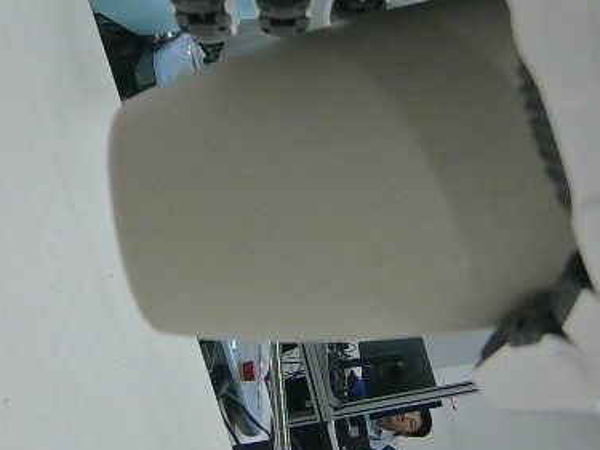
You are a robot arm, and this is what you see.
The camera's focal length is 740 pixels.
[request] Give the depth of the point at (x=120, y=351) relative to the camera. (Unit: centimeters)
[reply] 46.2 cm
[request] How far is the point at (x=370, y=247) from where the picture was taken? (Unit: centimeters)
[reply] 11.6 cm
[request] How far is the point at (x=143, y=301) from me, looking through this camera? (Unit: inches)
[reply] 5.4 in
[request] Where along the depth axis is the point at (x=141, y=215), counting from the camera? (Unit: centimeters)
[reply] 13.0 cm
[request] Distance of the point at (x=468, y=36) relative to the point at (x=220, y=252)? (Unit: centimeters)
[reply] 5.3 cm
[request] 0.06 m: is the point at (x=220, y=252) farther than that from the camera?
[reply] yes
